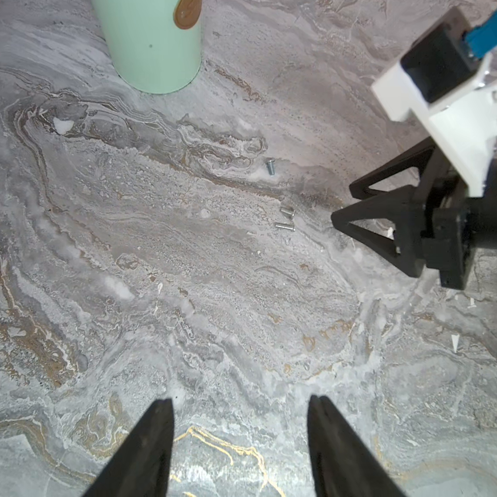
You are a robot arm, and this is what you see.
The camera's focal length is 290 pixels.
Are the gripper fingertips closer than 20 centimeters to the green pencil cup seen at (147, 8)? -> No.
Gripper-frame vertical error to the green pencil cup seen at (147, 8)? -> 14.1 centimeters up.
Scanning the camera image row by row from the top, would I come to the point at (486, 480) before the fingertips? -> No.
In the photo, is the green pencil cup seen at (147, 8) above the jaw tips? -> Yes.
